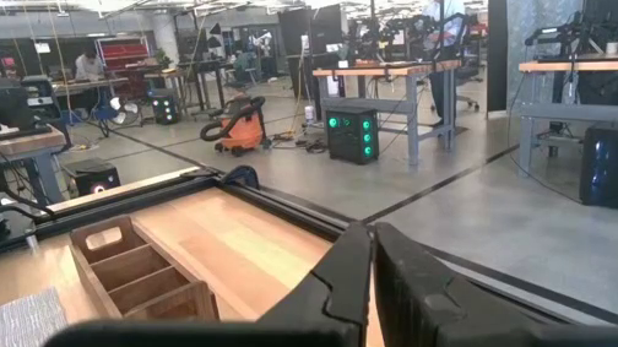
Prompt: Estimate how far from the lens the spot at (288, 75) is. Use centimeters. No need to be exact. Say it as you would aloud.
Response: Four hundred forty-seven centimetres.

Prompt: I'd like the distance from the camera to the spot at (296, 34). Use centimeters. No need to be exact. Say it as you would aloud.
Response: Four hundred three centimetres.

Prompt: Calculate the distance from the spot at (410, 172) to the spot at (467, 224). Use centimeters. No need to be exact. Say it as you would aloud.
Response: Ninety centimetres.

Prompt: Estimate the real-world distance between the spot at (0, 92) and the spot at (99, 327). Use centimeters. No need to be exact. Say it as you would aloud.
Response: Fifty-six centimetres.

Prompt: Give me the depth of the spot at (77, 308). Use centimeters. No need to be exact. Say it as you would aloud.
Response: Forty-five centimetres.

Prompt: Need to know if the spot at (467, 224) is further from the camera than the spot at (99, 327).
Response: Yep.

Prompt: What is the depth separation between the spot at (0, 92) and the spot at (410, 172), the farther of the two (centimeters)? No need to be exact. Say it as you would aloud.
Response: Two hundred fifty-two centimetres.

